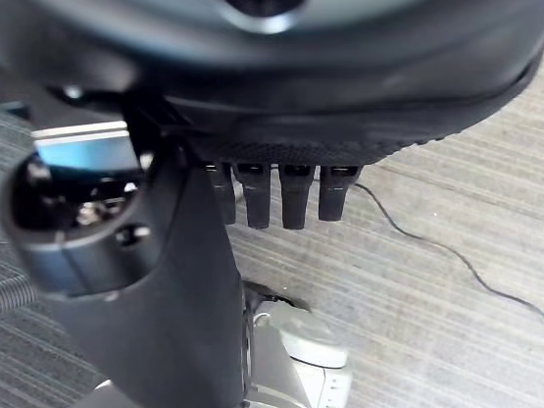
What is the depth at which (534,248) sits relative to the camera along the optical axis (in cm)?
57.8

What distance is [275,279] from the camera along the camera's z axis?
2.028 ft

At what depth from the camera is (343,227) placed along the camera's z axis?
0.63 m

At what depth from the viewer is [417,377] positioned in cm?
55.4

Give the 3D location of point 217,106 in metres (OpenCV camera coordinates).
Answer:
(-0.010, -0.018, 0.054)

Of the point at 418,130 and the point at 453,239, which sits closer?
the point at 418,130

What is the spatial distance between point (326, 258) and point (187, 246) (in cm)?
57.4

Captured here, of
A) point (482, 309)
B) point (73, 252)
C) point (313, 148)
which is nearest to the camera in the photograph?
point (73, 252)

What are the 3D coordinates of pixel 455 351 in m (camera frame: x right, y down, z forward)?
(0.355, 0.286, 0.554)

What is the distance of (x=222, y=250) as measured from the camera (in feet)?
0.28

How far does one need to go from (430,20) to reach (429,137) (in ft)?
0.09

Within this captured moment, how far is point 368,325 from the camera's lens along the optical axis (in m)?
0.58

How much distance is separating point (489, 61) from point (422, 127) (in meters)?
0.01

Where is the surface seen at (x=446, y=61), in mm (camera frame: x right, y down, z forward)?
(28, -23, 48)

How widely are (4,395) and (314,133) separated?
0.92 meters

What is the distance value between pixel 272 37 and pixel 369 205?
24.46 inches

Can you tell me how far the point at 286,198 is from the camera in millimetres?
147

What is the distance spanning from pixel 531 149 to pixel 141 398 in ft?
2.68

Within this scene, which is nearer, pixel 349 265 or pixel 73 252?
pixel 73 252

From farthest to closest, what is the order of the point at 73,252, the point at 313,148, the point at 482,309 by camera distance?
1. the point at 482,309
2. the point at 313,148
3. the point at 73,252

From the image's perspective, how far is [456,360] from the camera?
1.809 feet

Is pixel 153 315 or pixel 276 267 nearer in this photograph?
pixel 153 315

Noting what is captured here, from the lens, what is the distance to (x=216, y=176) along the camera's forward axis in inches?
4.94
